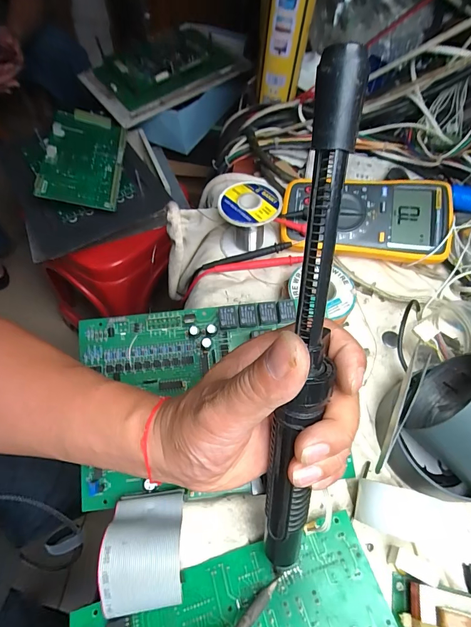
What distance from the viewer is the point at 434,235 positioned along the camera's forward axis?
37.0cm

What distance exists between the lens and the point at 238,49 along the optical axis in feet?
2.56

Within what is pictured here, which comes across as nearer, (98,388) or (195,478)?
(195,478)

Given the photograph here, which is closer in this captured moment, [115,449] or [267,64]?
[115,449]

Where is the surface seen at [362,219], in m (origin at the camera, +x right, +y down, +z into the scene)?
(0.137, -0.101, 0.380)

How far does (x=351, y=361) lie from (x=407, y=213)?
0.895 ft

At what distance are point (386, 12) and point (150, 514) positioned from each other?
0.70 meters

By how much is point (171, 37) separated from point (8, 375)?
77.6 cm

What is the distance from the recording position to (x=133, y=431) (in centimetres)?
21.0

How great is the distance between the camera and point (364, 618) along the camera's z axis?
9.28 inches

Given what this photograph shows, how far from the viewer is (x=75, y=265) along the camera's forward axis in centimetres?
65.3

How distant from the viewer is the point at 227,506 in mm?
281

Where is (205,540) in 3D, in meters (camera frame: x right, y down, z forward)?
(-0.023, 0.178, 0.274)

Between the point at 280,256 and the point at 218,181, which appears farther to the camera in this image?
the point at 218,181

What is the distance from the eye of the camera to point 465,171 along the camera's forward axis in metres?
0.43

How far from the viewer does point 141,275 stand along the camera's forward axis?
700mm

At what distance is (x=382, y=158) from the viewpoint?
1.537 feet

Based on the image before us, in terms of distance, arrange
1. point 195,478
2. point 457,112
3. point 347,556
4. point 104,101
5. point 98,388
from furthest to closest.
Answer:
point 104,101 > point 457,112 > point 347,556 > point 98,388 > point 195,478

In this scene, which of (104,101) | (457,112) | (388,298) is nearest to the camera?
(388,298)

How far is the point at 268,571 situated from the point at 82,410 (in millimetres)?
180

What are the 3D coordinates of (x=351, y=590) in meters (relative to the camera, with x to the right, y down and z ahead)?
(0.081, 0.194, 0.246)

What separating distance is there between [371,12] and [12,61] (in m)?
0.69

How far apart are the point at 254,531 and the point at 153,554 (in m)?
0.08
